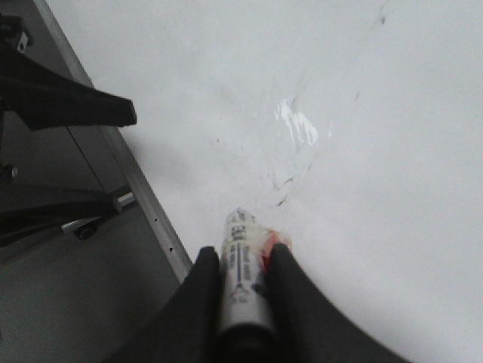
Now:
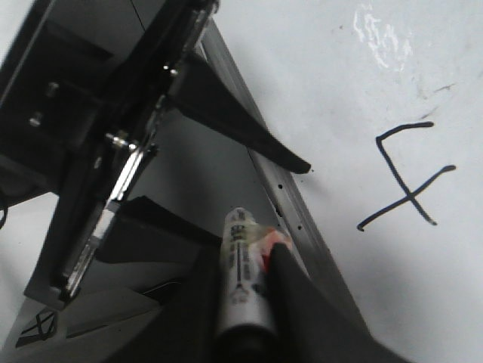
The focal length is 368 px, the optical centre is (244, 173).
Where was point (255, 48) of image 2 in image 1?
[158, 160]
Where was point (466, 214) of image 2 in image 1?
[320, 277]
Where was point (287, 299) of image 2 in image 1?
on the gripper
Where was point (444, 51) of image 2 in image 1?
[285, 153]
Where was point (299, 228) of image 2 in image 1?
hidden
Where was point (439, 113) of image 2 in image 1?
[289, 199]
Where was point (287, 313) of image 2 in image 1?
on the gripper
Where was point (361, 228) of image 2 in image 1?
hidden
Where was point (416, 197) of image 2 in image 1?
hidden
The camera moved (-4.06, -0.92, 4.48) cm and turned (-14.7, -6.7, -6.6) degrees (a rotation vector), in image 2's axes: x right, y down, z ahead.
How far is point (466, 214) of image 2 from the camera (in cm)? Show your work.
In image 1: (320, 277)
Lens distortion: small
With the camera's turn undone = (320, 277) rotated by (14.7, 6.7, 6.6) degrees = (355, 192)
Disparity in x = 355 - 466 = -111 px
Pixels from centre = 355 - 244 = 111 px
Depth = (focal length * move right - pixels from centre * move ahead) / disparity = (368 * (-4.06) - 111 * 4.48) / (-111) = (-1494.08 - 497.28) / (-111) = -1991.36 / (-111) = 17.9 cm
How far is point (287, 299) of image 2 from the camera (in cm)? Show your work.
In image 1: it moves with the camera, so can't triangulate
Estimated depth: about 8.1 cm
